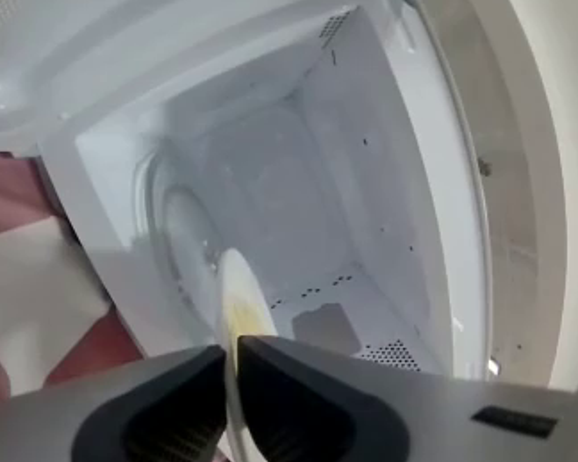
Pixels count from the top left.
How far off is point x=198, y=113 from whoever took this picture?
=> 0.290 m.
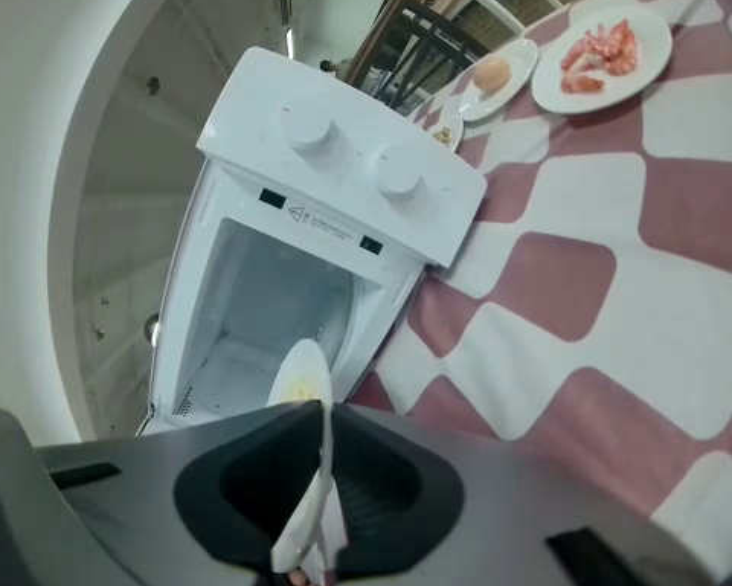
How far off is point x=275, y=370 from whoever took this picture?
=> 0.457 m.
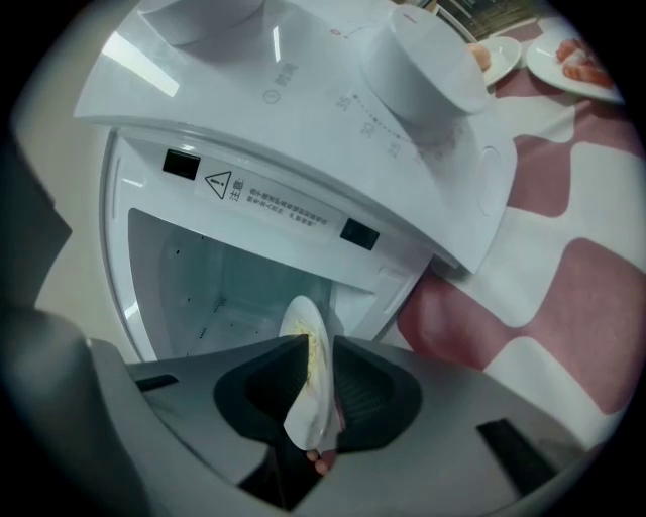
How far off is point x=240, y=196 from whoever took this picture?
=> 0.065 m.
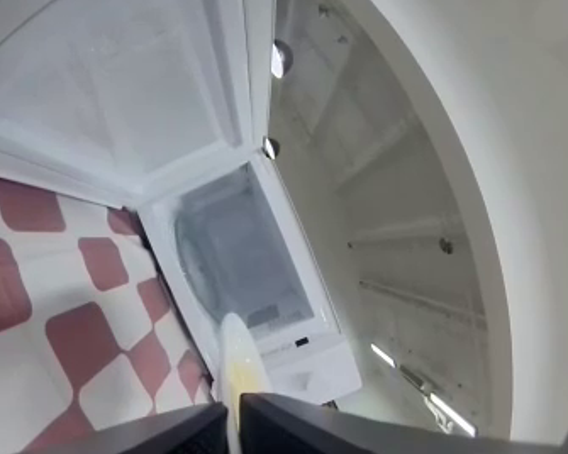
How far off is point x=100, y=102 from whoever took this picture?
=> 0.160 m.
